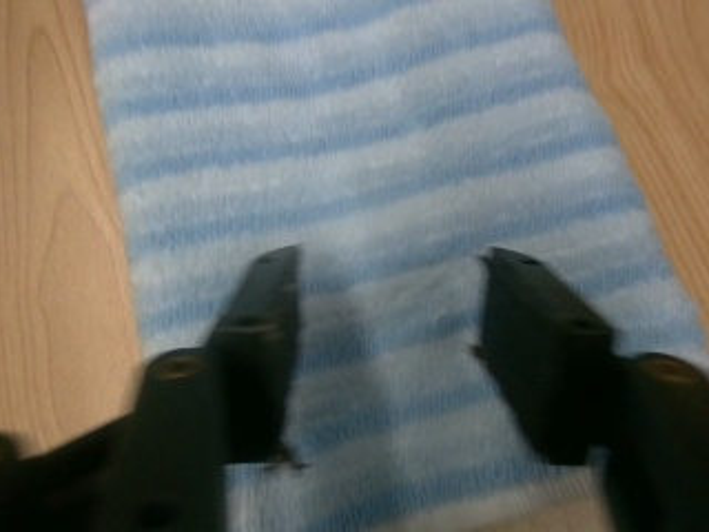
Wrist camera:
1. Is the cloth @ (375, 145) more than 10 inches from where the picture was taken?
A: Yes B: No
B
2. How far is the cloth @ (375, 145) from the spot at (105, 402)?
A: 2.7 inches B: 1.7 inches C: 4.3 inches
C
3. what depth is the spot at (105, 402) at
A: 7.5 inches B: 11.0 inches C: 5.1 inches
C
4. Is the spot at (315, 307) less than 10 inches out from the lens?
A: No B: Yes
B
